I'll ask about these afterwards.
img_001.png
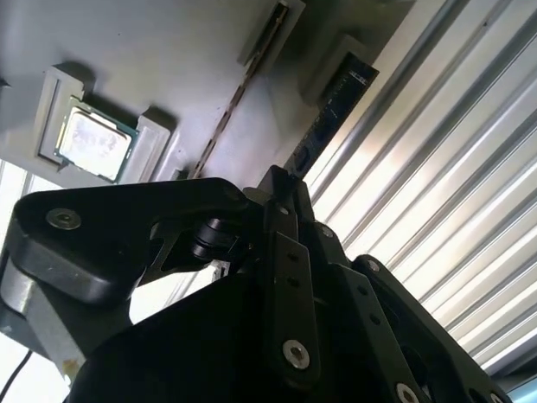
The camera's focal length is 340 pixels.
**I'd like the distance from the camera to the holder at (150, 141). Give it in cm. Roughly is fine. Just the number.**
18

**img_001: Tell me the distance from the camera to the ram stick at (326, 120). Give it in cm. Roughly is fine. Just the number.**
14

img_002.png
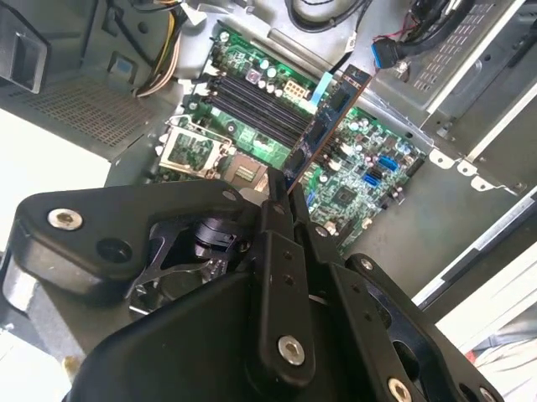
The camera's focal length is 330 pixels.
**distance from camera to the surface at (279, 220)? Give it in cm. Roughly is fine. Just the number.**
12

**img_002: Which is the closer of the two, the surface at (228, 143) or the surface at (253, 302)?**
surface at (253, 302)

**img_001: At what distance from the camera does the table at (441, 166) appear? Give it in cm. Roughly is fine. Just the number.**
20

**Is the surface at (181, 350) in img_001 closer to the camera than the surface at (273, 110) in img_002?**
Yes

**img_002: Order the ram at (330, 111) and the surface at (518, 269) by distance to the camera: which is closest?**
ram at (330, 111)

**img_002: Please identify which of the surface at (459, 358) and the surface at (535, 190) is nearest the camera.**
surface at (459, 358)

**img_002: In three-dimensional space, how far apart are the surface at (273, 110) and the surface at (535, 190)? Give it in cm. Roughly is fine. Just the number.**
22

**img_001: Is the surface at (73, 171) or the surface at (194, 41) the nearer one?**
surface at (194, 41)

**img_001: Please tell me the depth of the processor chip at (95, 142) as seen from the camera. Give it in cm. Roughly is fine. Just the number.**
18

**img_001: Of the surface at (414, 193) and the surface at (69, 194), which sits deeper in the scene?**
surface at (414, 193)

